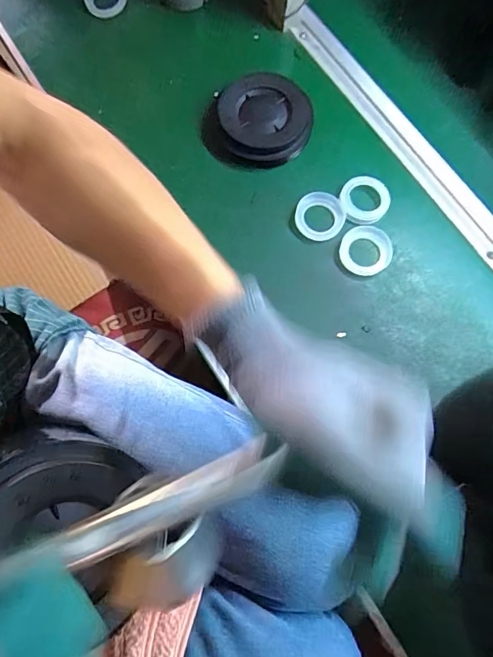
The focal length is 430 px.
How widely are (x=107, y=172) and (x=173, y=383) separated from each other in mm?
195

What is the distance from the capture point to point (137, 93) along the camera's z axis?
684 millimetres

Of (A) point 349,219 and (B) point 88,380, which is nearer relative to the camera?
(B) point 88,380

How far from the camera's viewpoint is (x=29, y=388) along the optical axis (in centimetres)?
34.9

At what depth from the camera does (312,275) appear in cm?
51.7

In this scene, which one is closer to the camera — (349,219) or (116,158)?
(116,158)

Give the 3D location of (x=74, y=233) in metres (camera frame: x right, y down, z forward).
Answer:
(-0.114, -0.062, 0.278)

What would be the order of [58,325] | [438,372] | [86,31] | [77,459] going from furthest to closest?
[86,31] → [438,372] → [58,325] → [77,459]

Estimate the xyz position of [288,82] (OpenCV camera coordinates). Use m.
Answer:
(0.050, -0.301, 0.542)

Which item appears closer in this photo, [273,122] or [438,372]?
[438,372]

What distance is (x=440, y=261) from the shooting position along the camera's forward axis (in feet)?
1.720

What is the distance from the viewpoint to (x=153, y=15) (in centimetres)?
61.9

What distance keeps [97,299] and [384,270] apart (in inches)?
14.04

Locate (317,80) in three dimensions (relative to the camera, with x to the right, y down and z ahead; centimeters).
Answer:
(9.2, -32.7, 58.7)

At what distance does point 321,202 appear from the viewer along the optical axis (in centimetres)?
52.2

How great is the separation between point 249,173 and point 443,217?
0.812 ft

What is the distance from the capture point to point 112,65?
673 mm

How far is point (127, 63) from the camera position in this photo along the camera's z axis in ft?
2.184

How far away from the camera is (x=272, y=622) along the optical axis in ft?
0.977

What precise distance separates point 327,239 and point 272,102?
187 millimetres

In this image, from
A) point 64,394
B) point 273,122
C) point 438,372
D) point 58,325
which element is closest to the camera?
point 64,394

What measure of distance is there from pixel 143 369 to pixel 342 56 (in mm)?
505

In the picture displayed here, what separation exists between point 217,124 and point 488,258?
0.361m
